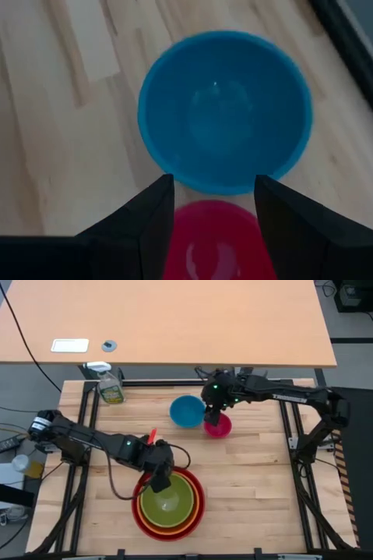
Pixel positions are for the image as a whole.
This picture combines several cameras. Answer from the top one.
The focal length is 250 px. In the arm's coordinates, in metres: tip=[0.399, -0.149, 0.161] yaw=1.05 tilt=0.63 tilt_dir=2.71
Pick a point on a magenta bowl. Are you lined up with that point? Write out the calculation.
Magenta bowl: pixel (209, 238)
Going straight down, the gripper lands at: (206, 200)
Gap right in the image ≈ 0.003 m
Gap up in the image ≈ -0.037 m
Image right, in the arm's axes = (cos(yaw), sin(yaw)) = (cos(1.05), sin(1.05)) = (0.498, 0.867)
Image up, in the arm's axes = (-sin(yaw), cos(yaw)) = (-0.867, 0.498)
Move = gap right * image right + gap up * image up = 0.003 * (0.498, 0.867) + (-0.037) * (-0.867, 0.498) = (0.034, -0.016) m
Target = tip + move = (0.399, -0.149) + (0.034, -0.016) = (0.433, -0.165) m
Length of the move = sqrt(0.034^2 + (-0.016)^2) = 0.038 m
Lined up (within 0.02 m)? 0.038 >= 0.02, so no
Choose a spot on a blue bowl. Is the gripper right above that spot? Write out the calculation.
Blue bowl: pixel (224, 110)
Going straight down, the gripper lands at: (206, 200)
Gap right in the image ≈ 0.022 m
Gap up in the image ≈ 0.094 m
Image right, in the arm's axes = (cos(yaw), sin(yaw)) = (cos(1.05), sin(1.05)) = (0.498, 0.867)
Image up, in the arm's axes = (-sin(yaw), cos(yaw)) = (-0.867, 0.498)
Move = gap right * image right + gap up * image up = 0.022 * (0.498, 0.867) + 0.094 * (-0.867, 0.498) = (-0.071, 0.066) m
Target = tip + move = (0.399, -0.149) + (-0.071, 0.066) = (0.328, -0.083) m
Length of the move = sqrt((-0.071)^2 + 0.066^2) = 0.097 m
Lined up (within 0.02 m)? 0.097 >= 0.02, so no
